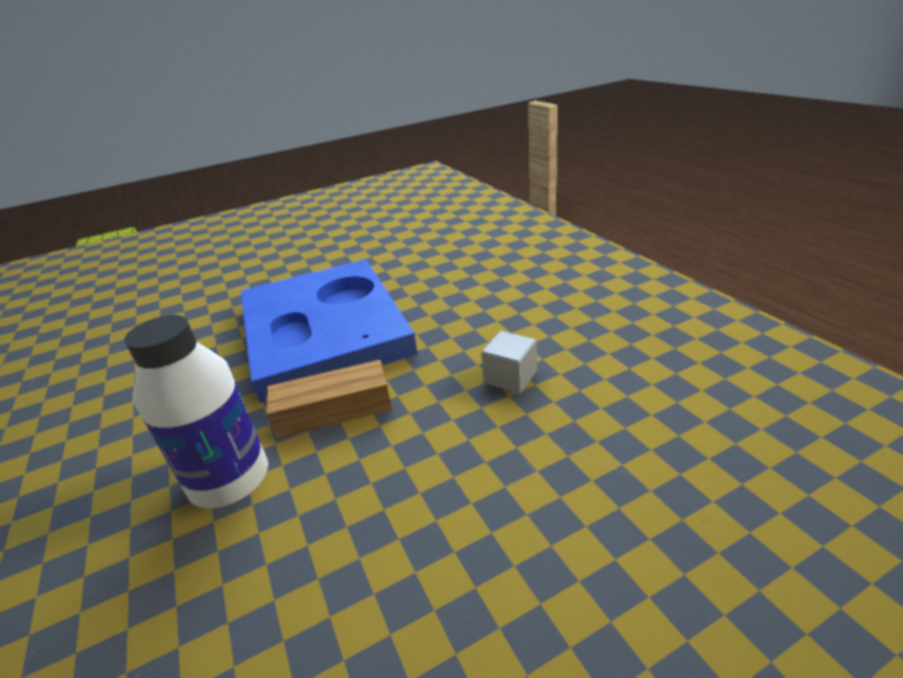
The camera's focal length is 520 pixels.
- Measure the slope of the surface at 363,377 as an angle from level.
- ~0 degrees.
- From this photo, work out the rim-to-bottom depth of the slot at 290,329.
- ~0.010 metres.
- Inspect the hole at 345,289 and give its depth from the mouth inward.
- ~0.014 metres.
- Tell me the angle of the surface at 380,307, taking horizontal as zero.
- ~0 degrees.
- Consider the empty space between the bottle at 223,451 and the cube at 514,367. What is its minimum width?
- ~0.153 metres.
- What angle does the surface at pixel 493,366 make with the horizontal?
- ~90 degrees.
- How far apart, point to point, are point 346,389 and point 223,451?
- ~0.086 metres.
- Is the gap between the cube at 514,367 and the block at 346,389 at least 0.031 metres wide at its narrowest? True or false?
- True.
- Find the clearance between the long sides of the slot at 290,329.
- ~0.031 metres.
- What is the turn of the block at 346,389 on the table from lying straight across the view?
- ~15 degrees.
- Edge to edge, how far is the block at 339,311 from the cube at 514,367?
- ~0.065 metres.
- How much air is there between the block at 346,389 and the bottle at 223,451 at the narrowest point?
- ~0.012 metres.
